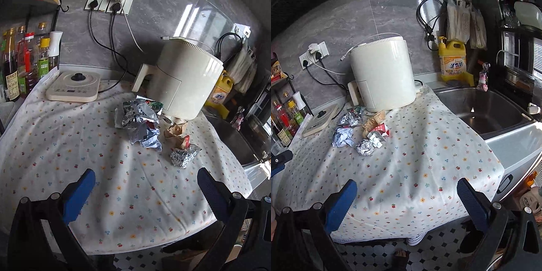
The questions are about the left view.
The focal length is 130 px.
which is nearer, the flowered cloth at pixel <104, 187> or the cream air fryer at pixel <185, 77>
flowered cloth
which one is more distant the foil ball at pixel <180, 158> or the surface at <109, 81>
surface at <109, 81>
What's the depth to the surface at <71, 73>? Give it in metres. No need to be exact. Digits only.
0.44
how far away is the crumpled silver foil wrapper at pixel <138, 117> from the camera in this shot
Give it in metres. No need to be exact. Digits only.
0.31
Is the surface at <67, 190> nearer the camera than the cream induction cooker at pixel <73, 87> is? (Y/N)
Y.
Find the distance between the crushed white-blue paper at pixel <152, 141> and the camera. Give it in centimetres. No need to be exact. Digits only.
27
